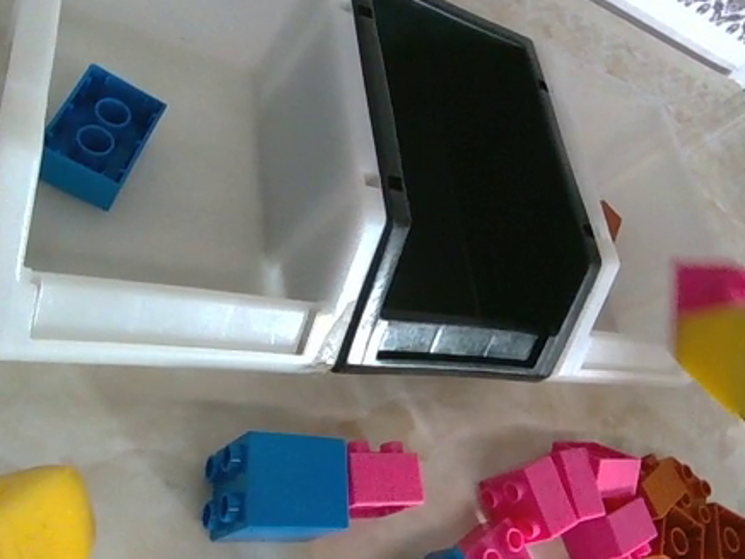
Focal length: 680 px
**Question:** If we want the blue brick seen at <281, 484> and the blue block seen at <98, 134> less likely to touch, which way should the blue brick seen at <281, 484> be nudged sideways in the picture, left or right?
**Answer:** right

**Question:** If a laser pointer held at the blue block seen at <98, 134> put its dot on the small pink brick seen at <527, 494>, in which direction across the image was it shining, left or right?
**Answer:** right

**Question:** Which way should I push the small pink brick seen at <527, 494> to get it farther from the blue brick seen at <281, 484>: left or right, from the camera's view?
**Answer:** right

